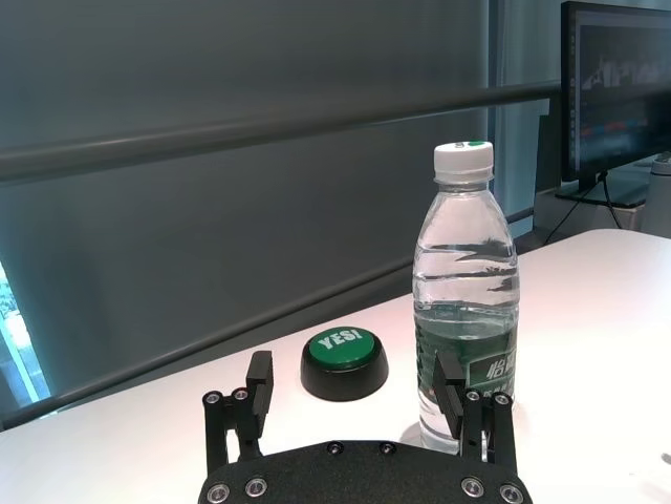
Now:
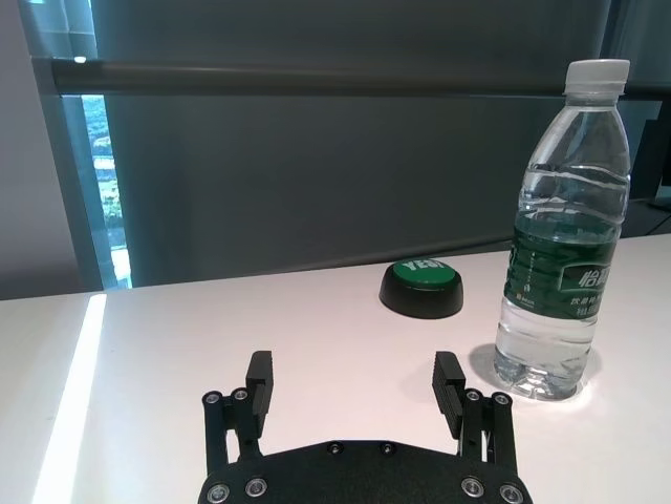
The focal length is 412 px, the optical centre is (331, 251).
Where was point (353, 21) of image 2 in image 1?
[243, 62]
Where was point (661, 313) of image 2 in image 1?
[580, 339]
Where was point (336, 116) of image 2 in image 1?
[242, 160]
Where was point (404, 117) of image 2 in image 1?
[313, 149]
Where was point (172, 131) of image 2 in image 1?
[61, 208]
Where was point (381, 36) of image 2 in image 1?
[275, 73]
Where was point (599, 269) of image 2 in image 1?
[504, 357]
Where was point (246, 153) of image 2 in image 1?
[152, 216]
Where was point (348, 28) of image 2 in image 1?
[239, 70]
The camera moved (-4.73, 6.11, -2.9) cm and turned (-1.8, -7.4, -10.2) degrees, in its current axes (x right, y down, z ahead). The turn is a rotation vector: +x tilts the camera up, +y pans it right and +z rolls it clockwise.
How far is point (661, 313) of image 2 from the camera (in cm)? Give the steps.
Match in image 1: (580, 339)
Lens distortion: small
Corrected for the turn = (580, 339) rotated by (1.8, 7.4, 10.2) degrees = (636, 384)
Disparity in y = 384 - 313 = 71 px
Pixels from centre = 384 - 251 = 133 px
Depth = (focal length * move down - pixels from centre * move ahead) / disparity = (412 * 6.11 - 133 * (-2.9)) / 71 = (2517.32 - (-385.7)) / 71 = 2903.02 / 71 = 40.9 cm
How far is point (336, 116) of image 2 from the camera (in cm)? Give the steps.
Match in image 1: (242, 160)
Lens distortion: small
Corrected for the turn = (242, 160) rotated by (1.8, 7.4, 10.2) degrees = (314, 138)
Disparity in x = 314 - 336 = -22 px
Pixels from centre = 314 - 331 = -17 px
Depth = (focal length * move right - pixels from centre * move ahead) / disparity = (412 * (-4.73) - (-17) * (-2.9)) / (-22) = (-1948.76 - 49.3) / (-22) = -1998.06 / (-22) = 90.8 cm
